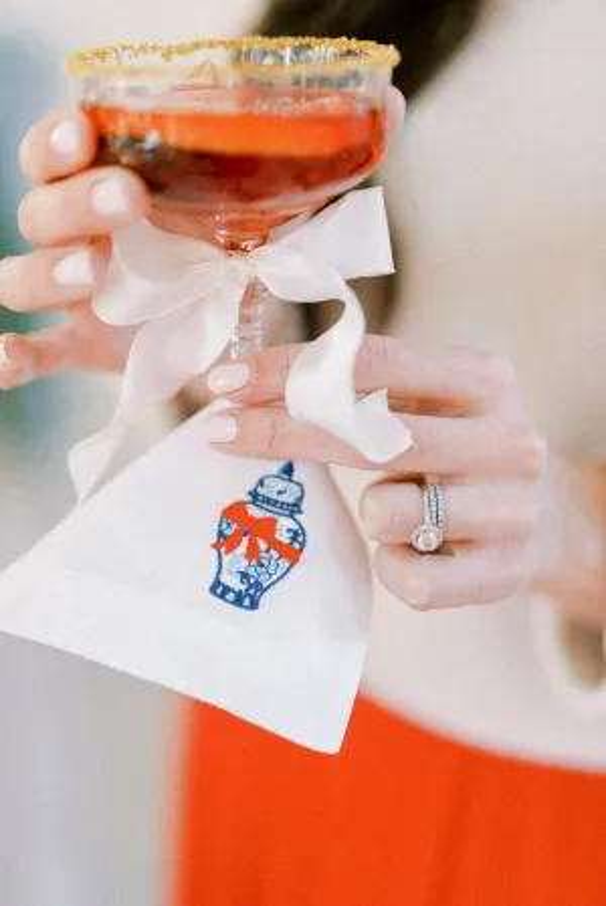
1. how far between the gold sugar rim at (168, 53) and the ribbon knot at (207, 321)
0.079 metres
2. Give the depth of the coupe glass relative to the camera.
0.424 metres
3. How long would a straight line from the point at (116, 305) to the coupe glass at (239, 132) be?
0.073 metres
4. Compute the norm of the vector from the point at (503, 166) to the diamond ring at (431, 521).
0.186 metres
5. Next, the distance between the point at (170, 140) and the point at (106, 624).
0.169 metres
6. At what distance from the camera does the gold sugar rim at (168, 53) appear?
0.467 metres
